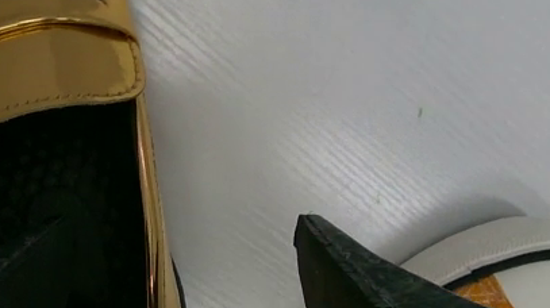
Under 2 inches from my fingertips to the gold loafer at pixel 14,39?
no
